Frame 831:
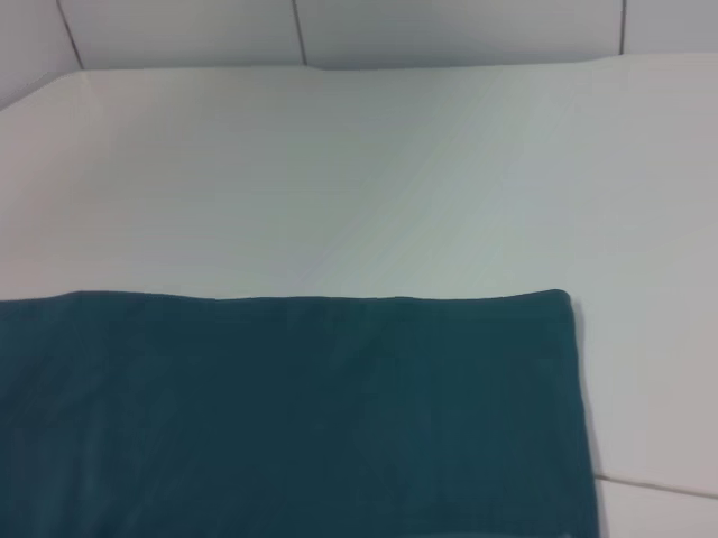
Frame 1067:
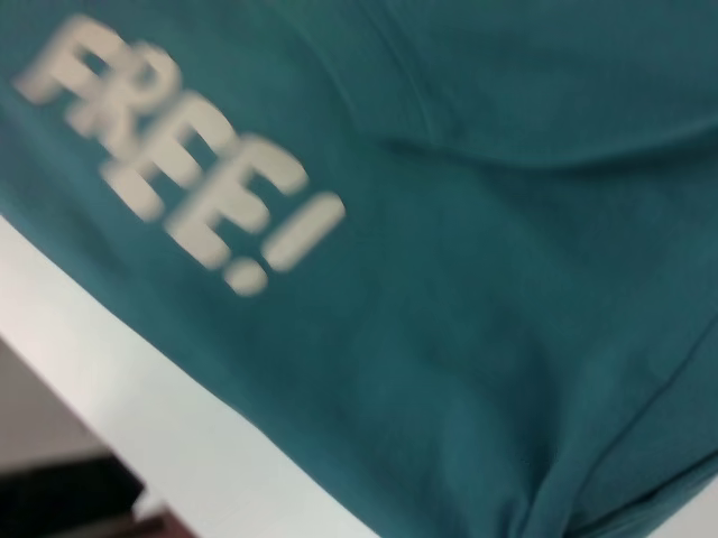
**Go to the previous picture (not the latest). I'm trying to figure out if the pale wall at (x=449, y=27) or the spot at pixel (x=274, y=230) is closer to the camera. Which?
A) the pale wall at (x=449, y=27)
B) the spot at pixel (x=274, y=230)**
B)

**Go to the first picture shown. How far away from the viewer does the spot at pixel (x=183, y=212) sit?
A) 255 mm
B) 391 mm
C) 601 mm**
C)

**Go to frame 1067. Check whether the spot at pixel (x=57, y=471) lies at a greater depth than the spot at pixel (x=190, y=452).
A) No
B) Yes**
B)

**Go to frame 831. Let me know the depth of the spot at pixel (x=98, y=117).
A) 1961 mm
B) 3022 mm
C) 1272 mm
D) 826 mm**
D)

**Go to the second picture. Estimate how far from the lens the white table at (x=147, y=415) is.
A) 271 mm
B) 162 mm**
A)

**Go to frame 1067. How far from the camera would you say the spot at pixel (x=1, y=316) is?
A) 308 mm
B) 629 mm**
A)

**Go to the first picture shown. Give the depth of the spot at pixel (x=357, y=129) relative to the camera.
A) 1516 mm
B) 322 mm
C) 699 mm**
C)

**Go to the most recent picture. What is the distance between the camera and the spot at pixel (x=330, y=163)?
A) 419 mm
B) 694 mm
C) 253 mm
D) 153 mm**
C)

